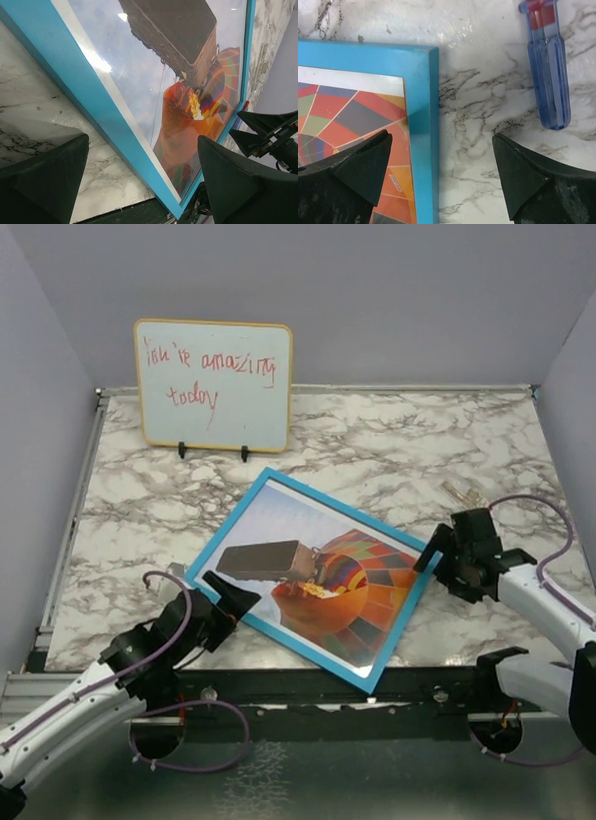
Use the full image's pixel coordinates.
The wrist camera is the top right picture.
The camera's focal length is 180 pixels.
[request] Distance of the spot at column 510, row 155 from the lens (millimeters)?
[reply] Approximately 107 millimeters.
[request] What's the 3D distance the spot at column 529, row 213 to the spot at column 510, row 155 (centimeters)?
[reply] Close to 3.3 centimeters.
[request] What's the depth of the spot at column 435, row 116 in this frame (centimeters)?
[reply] I'd say 15.3 centimeters.
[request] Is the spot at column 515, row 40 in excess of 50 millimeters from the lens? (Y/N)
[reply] Y
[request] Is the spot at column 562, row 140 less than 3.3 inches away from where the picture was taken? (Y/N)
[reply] N
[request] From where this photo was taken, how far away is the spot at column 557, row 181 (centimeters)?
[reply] Its depth is about 6.0 centimeters.
